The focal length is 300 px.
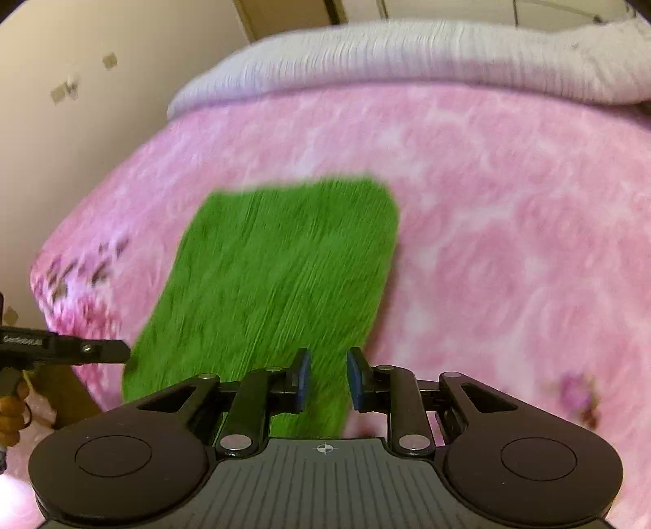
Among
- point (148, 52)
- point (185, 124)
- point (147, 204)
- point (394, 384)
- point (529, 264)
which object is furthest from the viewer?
point (148, 52)

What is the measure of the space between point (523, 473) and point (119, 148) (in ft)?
6.794

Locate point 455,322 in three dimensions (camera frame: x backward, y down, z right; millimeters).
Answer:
(-221, 34, 100)

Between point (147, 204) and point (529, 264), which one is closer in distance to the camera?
point (529, 264)

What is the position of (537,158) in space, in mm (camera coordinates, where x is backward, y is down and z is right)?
(-342, -176, 307)

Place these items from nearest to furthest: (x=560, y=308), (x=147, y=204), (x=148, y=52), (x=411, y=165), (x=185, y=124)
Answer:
(x=560, y=308) < (x=411, y=165) < (x=147, y=204) < (x=185, y=124) < (x=148, y=52)

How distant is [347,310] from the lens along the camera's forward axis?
0.207 meters

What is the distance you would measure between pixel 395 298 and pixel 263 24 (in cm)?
269.7

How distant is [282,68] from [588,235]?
0.850 m

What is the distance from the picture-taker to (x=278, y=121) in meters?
0.630

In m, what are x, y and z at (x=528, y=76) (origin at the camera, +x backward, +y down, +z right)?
(-0.449, -0.447, 0.444)

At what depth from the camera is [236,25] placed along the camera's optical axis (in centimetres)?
185.2

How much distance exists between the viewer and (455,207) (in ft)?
1.021

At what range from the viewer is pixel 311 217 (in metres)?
0.258

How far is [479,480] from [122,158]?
206.4cm

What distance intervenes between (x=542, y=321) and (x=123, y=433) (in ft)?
0.864

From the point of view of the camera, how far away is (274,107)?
714 mm

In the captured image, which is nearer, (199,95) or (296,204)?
(296,204)

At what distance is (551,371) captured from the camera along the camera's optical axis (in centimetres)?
17.1

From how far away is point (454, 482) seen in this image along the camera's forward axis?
0.043m

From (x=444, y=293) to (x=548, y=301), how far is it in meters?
0.095

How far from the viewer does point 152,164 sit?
2.289 feet

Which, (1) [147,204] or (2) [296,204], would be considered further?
(1) [147,204]
